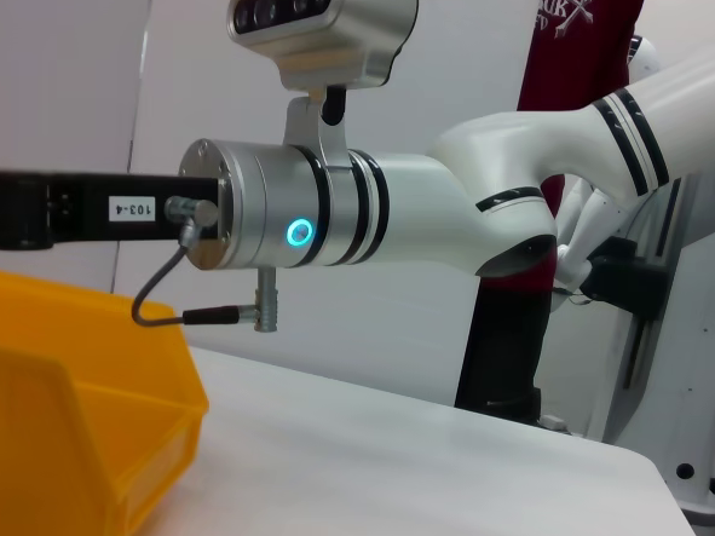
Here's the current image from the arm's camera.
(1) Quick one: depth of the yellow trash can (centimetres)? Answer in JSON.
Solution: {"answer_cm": 34.7}
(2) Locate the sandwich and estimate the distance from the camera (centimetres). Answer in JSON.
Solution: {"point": null, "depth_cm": null}
